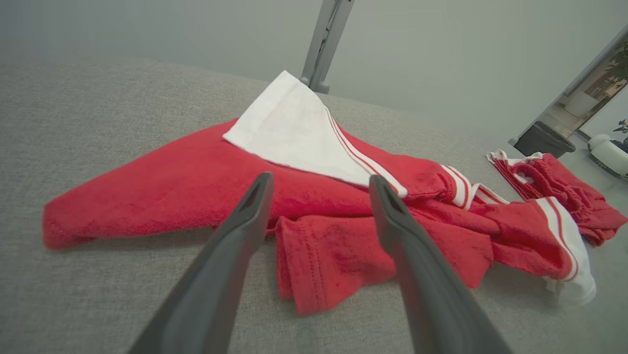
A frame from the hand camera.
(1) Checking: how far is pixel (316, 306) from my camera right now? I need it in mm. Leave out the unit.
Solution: 137
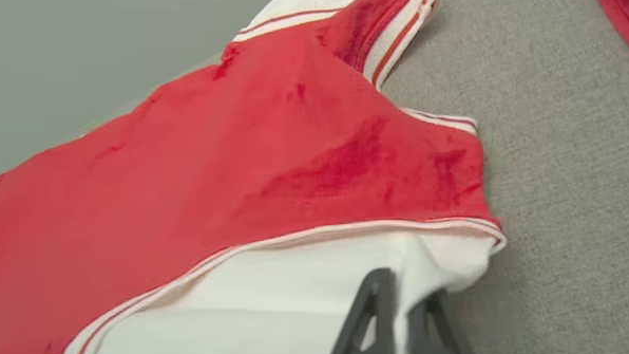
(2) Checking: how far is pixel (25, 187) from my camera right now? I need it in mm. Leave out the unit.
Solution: 471
